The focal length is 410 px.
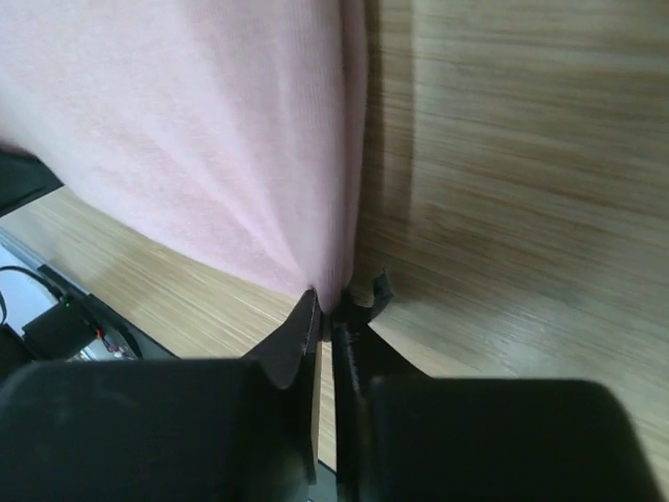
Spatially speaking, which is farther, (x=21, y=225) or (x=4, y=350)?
(x=21, y=225)

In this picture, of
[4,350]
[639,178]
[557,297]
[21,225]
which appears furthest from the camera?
[21,225]

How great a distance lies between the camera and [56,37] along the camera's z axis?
0.154 meters

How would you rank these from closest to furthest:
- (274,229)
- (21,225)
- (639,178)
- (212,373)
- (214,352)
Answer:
(212,373)
(639,178)
(274,229)
(214,352)
(21,225)

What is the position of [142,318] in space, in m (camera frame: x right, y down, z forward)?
(-0.180, 0.063, 0.379)

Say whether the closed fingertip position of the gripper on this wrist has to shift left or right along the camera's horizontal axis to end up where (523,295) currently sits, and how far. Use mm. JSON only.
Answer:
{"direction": "right", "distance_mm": 49}

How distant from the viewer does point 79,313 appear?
48.0cm

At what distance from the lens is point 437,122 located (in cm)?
8.7

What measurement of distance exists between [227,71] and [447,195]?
0.067 metres

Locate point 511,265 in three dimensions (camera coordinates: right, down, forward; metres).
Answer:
(0.042, 0.003, 0.098)

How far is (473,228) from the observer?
98mm

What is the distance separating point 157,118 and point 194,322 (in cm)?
17.3

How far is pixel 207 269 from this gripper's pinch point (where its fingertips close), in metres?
0.091

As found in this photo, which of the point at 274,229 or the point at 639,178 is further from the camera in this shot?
the point at 274,229

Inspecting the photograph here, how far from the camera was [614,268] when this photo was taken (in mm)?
83

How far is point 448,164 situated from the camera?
0.092m

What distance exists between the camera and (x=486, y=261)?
0.102 m

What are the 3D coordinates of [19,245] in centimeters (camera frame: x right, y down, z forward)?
(-44.7, -0.7, 57.1)

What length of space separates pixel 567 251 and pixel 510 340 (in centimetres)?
3.6

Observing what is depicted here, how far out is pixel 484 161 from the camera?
0.086 m

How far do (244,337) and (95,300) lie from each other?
0.312 metres

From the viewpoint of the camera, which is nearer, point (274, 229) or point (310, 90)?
point (310, 90)

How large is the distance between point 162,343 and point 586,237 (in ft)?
1.277

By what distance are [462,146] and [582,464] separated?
0.069 metres

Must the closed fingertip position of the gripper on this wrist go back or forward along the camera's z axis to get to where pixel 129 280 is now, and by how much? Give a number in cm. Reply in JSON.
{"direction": "forward", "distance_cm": 17.6}

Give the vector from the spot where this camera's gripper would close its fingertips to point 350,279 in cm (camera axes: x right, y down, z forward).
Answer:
(0.8, -0.8, -0.9)

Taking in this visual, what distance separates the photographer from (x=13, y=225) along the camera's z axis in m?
0.513
